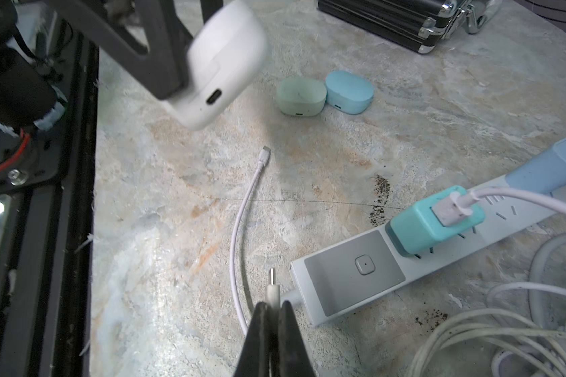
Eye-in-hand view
[request] Estimate the true distance between the teal charger near <434, 222> and the blue case near <349, 91>. Round it.
[reply] 0.18 m
[request] Quick check: the blue case near <349, 91> wider than 0.03 m? Yes or no?
[reply] yes
[request] How much is the distance from the grey power strip near <342, 275> to the mint case near <300, 97>? Round it.
[reply] 0.18 m
[request] In terms of depth, which comes first from the camera: the teal charger or the grey power strip?
[reply] the teal charger
